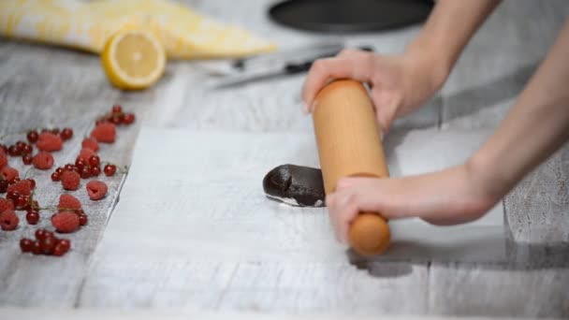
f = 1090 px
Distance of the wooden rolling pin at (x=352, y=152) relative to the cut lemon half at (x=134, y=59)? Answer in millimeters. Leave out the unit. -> 412
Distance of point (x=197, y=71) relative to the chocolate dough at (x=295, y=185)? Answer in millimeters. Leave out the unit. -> 366
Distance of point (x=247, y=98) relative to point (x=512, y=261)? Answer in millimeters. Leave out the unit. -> 420
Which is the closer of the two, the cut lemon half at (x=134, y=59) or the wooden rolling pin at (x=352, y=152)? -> wooden rolling pin
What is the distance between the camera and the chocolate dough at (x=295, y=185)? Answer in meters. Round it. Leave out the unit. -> 0.95
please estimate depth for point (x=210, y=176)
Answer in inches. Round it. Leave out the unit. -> 40
